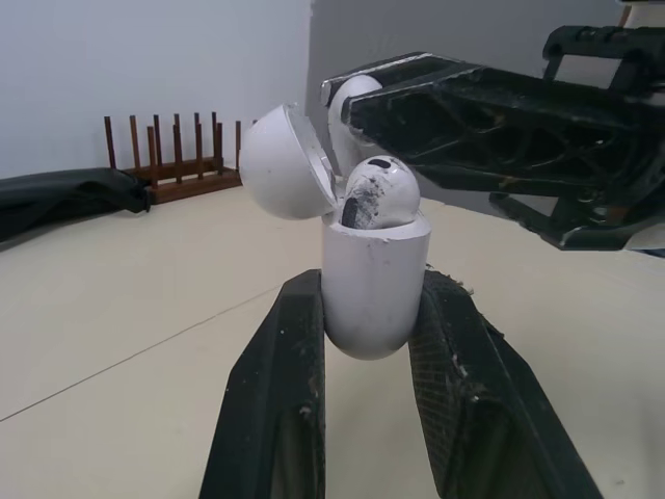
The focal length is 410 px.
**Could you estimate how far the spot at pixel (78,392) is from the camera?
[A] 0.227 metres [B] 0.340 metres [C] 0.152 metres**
A

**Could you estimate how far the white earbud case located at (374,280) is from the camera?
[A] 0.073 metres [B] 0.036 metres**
A

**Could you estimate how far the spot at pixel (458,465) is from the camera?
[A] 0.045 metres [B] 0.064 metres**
B

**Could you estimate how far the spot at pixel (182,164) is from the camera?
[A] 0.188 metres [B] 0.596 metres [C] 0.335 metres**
B

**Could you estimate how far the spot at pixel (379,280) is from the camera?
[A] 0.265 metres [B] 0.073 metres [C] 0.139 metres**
B

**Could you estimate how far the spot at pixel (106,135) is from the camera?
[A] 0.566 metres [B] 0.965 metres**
A

